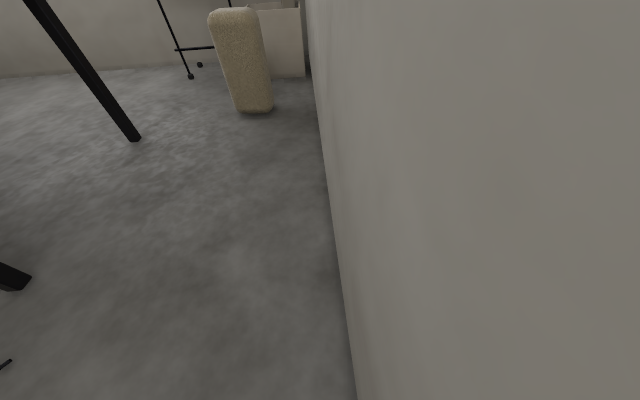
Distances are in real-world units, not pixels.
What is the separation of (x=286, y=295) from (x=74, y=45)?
1.594 metres

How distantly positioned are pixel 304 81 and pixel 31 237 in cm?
198.2

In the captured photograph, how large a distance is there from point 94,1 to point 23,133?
140.2 cm

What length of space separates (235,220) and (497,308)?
3.516 feet

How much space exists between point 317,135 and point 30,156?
183.1 centimetres

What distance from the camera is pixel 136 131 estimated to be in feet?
4.998

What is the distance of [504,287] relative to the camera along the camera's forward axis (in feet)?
0.275

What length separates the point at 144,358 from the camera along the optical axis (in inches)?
28.11

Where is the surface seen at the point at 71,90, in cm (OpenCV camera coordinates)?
(-234.4, -103.3, 220.4)

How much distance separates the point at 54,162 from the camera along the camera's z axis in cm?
143.0

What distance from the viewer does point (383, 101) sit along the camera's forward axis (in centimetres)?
19.8

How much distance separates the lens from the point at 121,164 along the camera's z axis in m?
1.384

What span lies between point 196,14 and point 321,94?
2.178 metres

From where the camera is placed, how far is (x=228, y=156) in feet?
4.554

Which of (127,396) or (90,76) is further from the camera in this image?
(90,76)

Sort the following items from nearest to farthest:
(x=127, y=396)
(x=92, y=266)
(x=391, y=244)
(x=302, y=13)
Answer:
(x=391, y=244) → (x=127, y=396) → (x=92, y=266) → (x=302, y=13)

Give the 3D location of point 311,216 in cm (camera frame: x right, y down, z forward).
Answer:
(-3.8, 7.4, 105.4)

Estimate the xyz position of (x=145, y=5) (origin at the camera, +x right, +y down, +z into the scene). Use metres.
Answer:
(-1.626, -1.812, 2.177)

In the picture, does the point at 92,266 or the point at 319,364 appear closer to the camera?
the point at 319,364

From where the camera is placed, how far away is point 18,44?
2317mm

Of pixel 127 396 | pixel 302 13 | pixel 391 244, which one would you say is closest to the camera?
pixel 391 244

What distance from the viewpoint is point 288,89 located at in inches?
78.35

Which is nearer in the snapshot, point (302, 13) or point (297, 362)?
point (297, 362)
